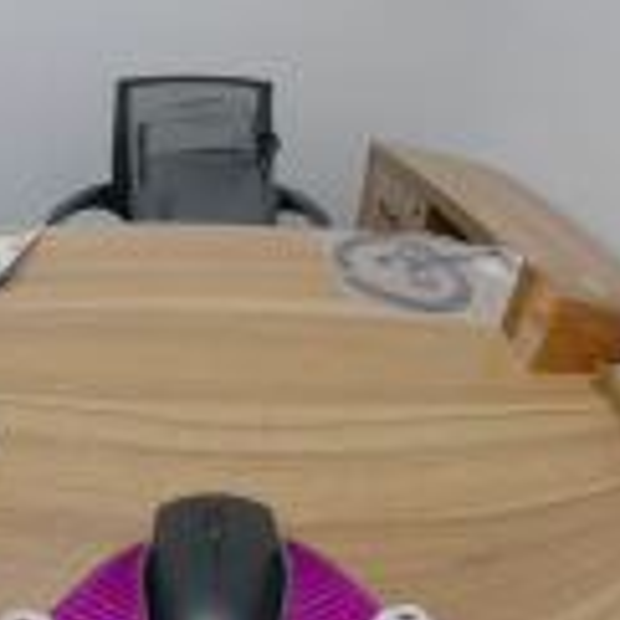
**Question:** between the spot at (335, 371) and the spot at (330, 43) which is further from camera
**Answer:** spot at (330, 43)

**Question:** Is it the spot at (458, 356) or the spot at (17, 463) that's farther from the camera?
**Answer:** spot at (458, 356)

**Question:** Range to the spot at (310, 299)? [centimeters]
**Answer:** 40

**Question:** Tell me how far it is between the spot at (330, 43) and the spot at (458, 356). [centimeters]
**Answer:** 143

**Question:** Which sits in front relative to the camera, the spot at (64, 248) or the spot at (340, 243)?
**Answer:** spot at (64, 248)

